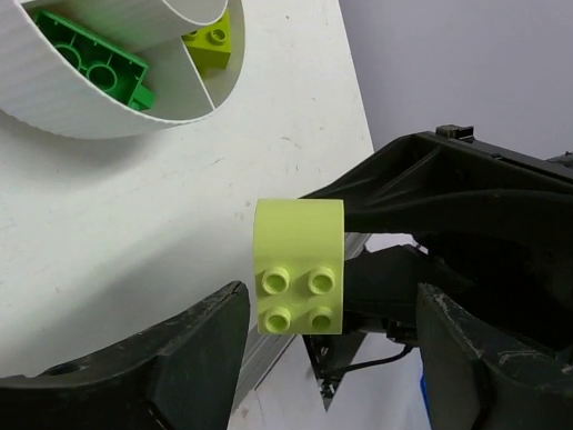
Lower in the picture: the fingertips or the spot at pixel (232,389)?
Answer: The spot at pixel (232,389).
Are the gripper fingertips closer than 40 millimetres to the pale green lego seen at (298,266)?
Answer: Yes.
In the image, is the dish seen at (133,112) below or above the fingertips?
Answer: Above.
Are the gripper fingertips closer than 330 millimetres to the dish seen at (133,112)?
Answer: Yes.
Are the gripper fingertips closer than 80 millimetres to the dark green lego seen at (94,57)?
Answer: No.
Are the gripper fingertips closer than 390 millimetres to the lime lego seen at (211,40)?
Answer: Yes.
